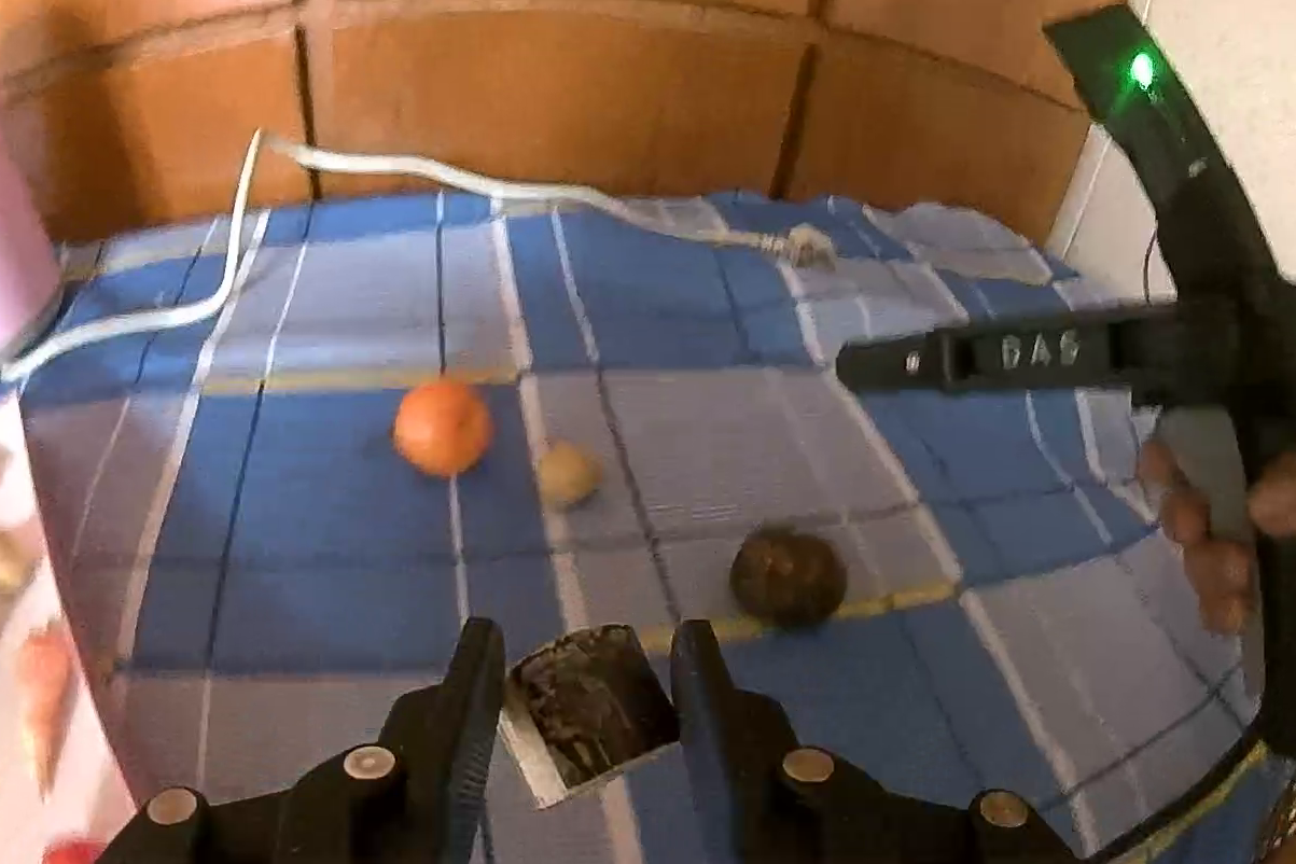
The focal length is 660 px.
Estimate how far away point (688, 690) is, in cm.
9.7
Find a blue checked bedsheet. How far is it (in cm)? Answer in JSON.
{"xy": [268, 574], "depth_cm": 23.3}
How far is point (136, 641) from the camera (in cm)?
20.0
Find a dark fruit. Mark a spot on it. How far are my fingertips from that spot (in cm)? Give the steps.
Where the fingertips would meet: pixel (582, 634), depth ≈ 13.1 cm
Dark fruit: pixel (790, 579), depth ≈ 23.2 cm
Ahead = object depth - fingertip depth = 23.2 - 13.1 = 10.1 cm
Right of the fingertips ≈ 7.6 cm
Down from the fingertips ≈ 0.8 cm
Total distance = √(ahead² + right² + down²) = √(10.1² + 7.6² + 0.8²) = 12.7 cm
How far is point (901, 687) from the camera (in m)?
0.223
